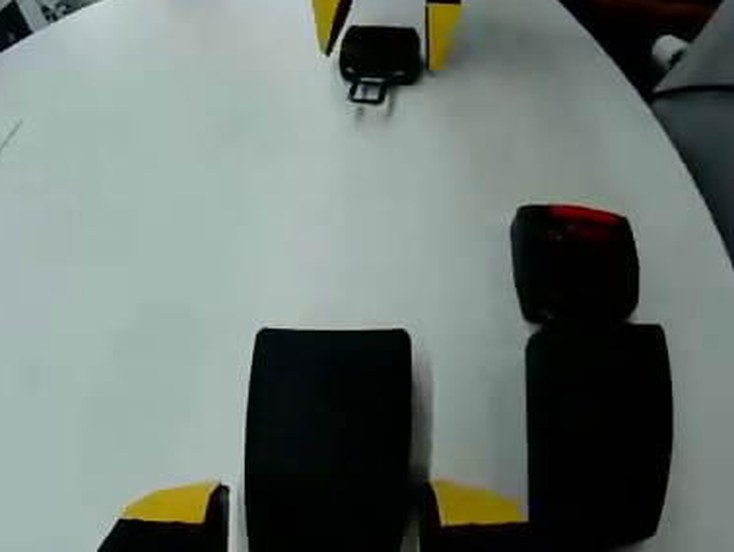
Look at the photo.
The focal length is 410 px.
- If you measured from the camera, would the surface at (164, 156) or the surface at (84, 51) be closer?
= surface at (164, 156)
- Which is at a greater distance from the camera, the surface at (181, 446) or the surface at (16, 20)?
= surface at (16, 20)
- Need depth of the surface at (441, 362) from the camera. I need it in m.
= 0.154
